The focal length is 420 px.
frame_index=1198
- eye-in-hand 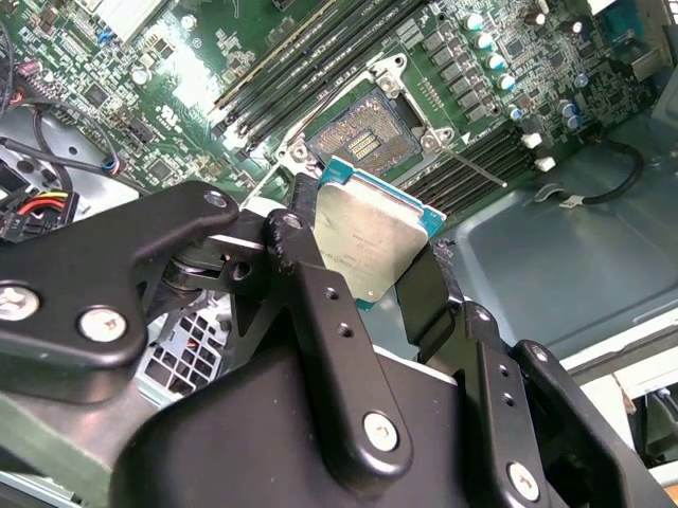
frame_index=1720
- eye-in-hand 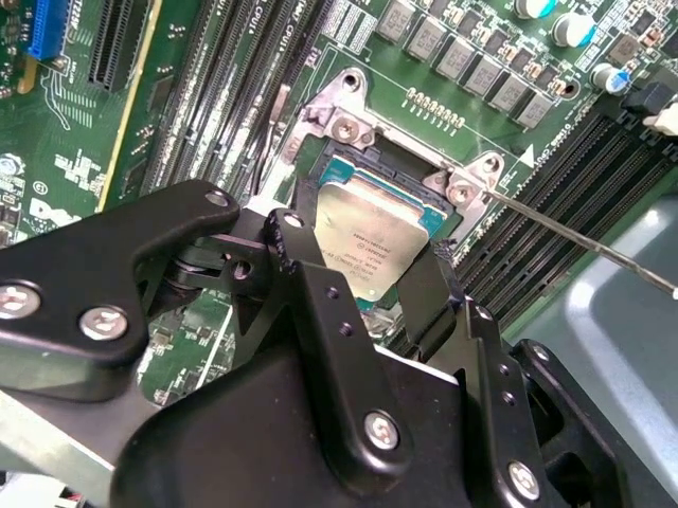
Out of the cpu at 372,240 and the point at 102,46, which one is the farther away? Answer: the cpu at 372,240
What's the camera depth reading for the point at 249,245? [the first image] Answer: ~106mm
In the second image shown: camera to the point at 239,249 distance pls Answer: ~103mm
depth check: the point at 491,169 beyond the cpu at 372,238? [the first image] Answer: yes
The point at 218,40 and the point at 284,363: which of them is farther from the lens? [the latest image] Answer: the point at 218,40
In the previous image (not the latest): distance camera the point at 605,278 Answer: ~205mm
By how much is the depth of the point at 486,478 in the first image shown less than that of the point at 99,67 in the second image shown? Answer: 56mm
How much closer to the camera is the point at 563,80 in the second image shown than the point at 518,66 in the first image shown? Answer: 119mm
